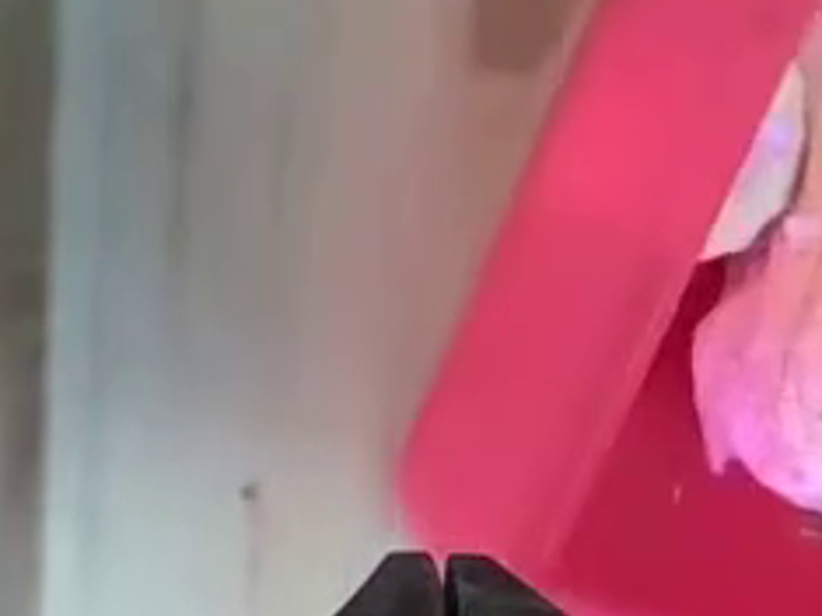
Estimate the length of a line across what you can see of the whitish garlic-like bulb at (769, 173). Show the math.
Real size ≈ 2.2 cm
Edge pixels: (733, 252), (804, 100)
Size in the image = √((804 - 733)² + (252 - 100)²) = 168 px
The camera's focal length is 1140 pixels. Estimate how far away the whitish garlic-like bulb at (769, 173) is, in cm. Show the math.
Depth = focal length · real size / size in the image = 1140 · 2.2 / 168 = 14.9 cm
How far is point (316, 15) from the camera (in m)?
0.16
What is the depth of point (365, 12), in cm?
15.7
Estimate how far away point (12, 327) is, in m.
0.16
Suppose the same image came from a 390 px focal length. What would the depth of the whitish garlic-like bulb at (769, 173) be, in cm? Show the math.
Depth = focal length · real size / size in the image = 390 · 2.2 / 168 = 5.1 cm
